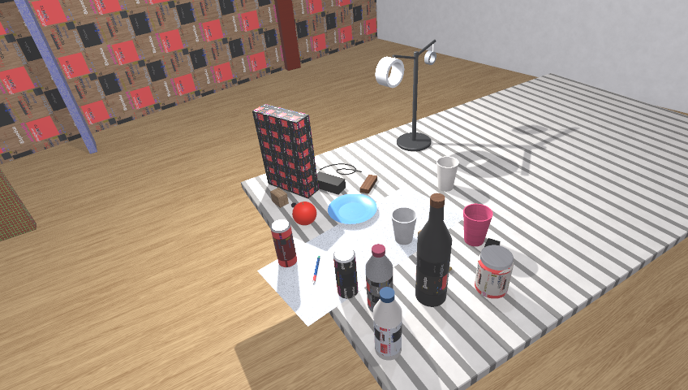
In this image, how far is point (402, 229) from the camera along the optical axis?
1149 mm

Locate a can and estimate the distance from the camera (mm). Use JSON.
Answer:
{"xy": [284, 243], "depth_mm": 1097}

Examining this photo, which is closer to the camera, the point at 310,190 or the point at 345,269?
the point at 345,269

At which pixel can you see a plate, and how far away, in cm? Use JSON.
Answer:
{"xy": [352, 209], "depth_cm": 133.6}

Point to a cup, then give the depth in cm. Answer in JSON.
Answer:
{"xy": [446, 173], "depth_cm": 133.2}

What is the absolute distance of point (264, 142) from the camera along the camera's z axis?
1380 millimetres

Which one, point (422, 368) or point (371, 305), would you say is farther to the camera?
point (371, 305)

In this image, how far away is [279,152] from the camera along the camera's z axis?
1362 millimetres

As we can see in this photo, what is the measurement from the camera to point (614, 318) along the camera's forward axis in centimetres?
167.2

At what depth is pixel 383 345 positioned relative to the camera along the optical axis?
877 millimetres

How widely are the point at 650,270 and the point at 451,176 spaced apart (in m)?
1.20

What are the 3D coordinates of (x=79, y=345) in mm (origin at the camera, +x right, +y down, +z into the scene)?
(-1113, 632, 1756)

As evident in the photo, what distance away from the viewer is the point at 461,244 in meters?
1.18

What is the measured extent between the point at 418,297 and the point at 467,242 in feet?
0.82

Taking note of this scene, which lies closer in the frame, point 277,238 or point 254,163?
point 277,238

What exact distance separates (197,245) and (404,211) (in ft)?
4.64

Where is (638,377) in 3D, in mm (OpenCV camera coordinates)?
(1036, 641, 1472)

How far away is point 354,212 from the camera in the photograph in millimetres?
1322

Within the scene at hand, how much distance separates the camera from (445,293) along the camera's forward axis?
1.01 metres

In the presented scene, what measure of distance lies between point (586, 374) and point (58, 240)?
2.63 meters
